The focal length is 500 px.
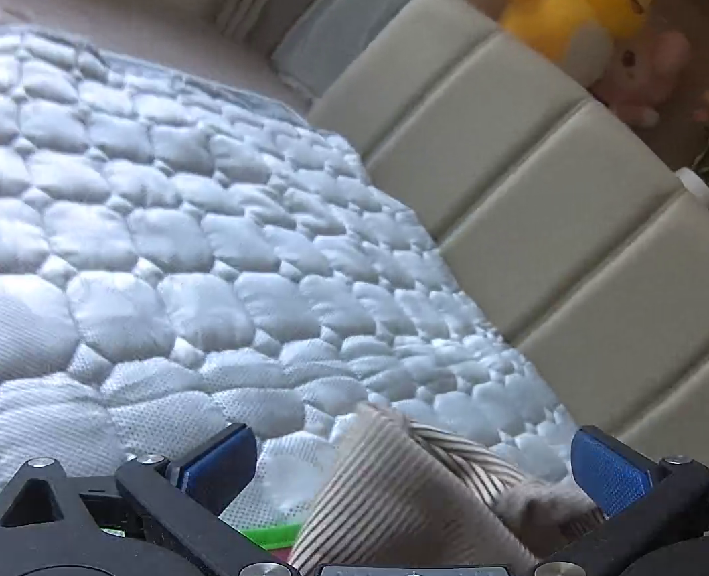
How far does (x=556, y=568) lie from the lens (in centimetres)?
5.8

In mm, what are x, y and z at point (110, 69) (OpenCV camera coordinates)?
(-285, -249, 488)

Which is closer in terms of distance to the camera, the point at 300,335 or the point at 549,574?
the point at 549,574

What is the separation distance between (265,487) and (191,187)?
280mm

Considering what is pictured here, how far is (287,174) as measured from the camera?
56.8 cm

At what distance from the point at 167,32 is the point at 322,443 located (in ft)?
3.636

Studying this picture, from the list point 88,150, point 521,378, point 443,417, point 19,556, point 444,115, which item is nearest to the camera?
point 19,556

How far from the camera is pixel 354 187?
2.283 ft

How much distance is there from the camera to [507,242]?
67.4cm

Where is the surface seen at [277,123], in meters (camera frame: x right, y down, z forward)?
(-0.113, -0.234, 0.687)

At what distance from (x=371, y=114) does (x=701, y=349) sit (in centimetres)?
61.4

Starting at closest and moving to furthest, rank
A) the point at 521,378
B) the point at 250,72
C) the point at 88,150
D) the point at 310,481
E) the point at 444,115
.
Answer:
the point at 310,481 < the point at 88,150 < the point at 521,378 < the point at 444,115 < the point at 250,72

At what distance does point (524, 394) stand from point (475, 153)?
0.354 m

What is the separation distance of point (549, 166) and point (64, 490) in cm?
68.3

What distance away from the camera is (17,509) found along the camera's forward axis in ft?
0.241

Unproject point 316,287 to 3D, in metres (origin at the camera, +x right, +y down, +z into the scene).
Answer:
(-0.034, 0.000, 0.446)

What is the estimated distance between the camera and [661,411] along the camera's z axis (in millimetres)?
552

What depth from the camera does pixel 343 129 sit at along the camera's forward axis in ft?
2.700

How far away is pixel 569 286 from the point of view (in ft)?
2.055

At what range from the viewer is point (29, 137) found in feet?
1.081

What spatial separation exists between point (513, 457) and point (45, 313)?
0.417 metres

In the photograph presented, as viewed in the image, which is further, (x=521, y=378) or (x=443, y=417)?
(x=521, y=378)
